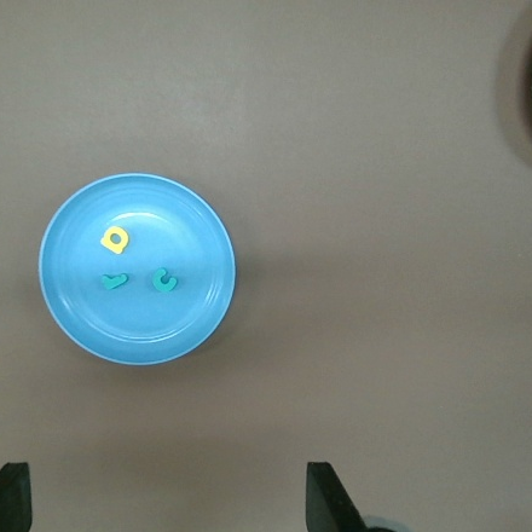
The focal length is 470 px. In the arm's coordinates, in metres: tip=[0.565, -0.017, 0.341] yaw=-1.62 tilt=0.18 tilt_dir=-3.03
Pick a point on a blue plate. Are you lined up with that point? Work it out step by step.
Blue plate: pixel (140, 290)
Spot straight below the gripper: (180, 270)
Offset right in the image ≈ -0.042 m
Offset up in the image ≈ -0.020 m
Image right, in the arm's axes = (cos(yaw), sin(yaw)) = (cos(-1.62), sin(-1.62)) = (-0.049, -0.999)
Image up, in the arm's axes = (-sin(yaw), cos(yaw)) = (0.999, -0.049)
Move = offset right × image right + offset up × image up = -0.042 × (-0.049, -0.999) + (-0.020) × (0.999, -0.049) = (-0.018, 0.043) m
New position = tip + move = (0.565, -0.017) + (-0.018, 0.043) = (0.547, 0.026) m
Length of the move = √((-0.018)² + 0.043²) = 0.047 m
Lined up (within 0.02 m)? 0.047 ≥ 0.02, so no
